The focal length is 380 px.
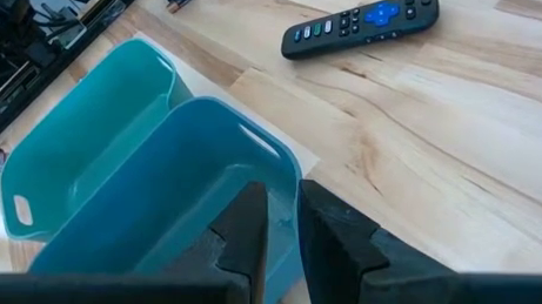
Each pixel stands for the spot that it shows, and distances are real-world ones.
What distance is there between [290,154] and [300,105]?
0.450ft

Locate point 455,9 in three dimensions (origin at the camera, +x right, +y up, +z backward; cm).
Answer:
(15.4, 12.0, -32.4)

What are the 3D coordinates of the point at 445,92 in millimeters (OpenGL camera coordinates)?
(128, 45, -289)

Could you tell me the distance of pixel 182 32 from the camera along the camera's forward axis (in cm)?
52.0

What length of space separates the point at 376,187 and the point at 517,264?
0.09m

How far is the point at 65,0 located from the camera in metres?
1.42

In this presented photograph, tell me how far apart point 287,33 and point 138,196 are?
211 mm

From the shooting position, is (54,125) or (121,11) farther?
(121,11)

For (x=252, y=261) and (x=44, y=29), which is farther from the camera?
(x=44, y=29)

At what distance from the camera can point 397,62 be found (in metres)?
0.32

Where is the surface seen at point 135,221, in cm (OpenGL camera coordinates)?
(-11.2, -5.7, -31.1)

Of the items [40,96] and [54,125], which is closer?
[54,125]

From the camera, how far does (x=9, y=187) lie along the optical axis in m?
0.37

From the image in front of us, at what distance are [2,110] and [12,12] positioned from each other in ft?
0.60

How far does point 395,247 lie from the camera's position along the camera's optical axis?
69 mm

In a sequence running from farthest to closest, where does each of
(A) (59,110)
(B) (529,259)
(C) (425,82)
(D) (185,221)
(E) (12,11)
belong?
(E) (12,11), (A) (59,110), (D) (185,221), (C) (425,82), (B) (529,259)

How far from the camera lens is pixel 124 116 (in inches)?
17.27

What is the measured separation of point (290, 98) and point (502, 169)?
179mm

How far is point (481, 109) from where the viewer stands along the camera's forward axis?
269 millimetres

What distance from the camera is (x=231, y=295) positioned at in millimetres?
42

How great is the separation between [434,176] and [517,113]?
6.7 centimetres

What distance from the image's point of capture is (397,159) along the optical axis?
0.28 meters

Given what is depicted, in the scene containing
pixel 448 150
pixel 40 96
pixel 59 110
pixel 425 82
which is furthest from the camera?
pixel 40 96
